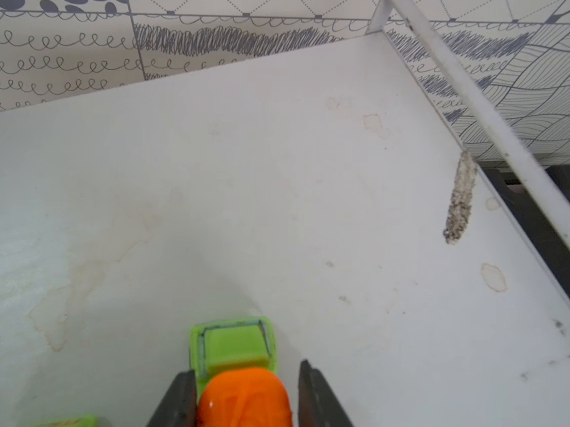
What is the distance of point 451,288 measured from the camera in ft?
0.51

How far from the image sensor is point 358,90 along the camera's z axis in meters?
0.19

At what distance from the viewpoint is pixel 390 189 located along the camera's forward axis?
168 millimetres

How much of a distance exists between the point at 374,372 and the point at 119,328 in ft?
0.32

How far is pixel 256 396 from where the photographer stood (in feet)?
0.28

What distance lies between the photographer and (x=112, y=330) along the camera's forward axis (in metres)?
0.12

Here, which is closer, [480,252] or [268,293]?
[268,293]

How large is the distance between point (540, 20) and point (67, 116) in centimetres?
44.8

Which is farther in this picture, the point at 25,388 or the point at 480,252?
the point at 480,252

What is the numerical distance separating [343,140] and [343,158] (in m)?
0.01

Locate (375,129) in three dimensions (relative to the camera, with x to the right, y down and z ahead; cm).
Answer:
(4.6, -4.1, 18.0)

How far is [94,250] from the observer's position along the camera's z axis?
0.427ft

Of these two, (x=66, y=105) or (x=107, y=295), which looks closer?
(x=107, y=295)

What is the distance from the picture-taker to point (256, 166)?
0.16 m

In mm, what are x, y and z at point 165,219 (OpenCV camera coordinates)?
(-51, 2, 141)

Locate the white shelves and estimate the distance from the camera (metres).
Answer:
(243,198), 0.151 metres

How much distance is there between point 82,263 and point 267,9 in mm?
268

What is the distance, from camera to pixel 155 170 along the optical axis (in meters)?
0.15
